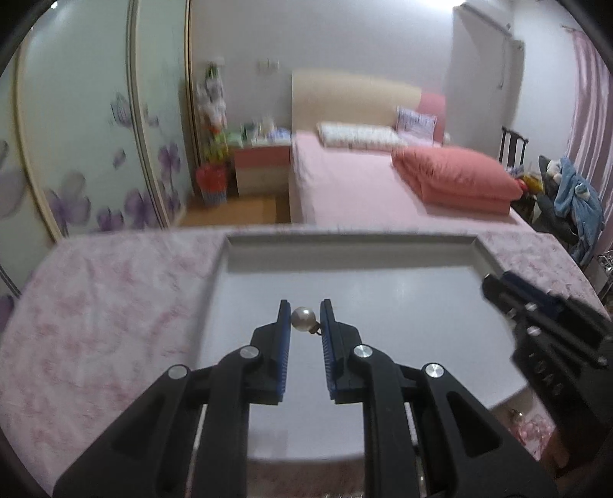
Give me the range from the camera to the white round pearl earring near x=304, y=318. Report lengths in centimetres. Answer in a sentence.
The white round pearl earring near x=304, y=318 appears at a camera distance of 12.6 cm.

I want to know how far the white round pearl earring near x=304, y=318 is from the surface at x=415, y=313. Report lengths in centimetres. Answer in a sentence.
The direct distance between the white round pearl earring near x=304, y=318 and the surface at x=415, y=313 works out to 14.2 cm.

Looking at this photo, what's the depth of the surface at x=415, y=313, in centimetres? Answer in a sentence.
From where the picture was taken, the surface at x=415, y=313 is about 21.1 cm away.

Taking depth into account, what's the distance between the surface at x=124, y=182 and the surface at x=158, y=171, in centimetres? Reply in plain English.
Straight-line distance, the surface at x=124, y=182 to the surface at x=158, y=171: 35.1 cm.

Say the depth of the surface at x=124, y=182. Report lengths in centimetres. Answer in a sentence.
In this image, the depth of the surface at x=124, y=182 is roughly 94.3 cm.

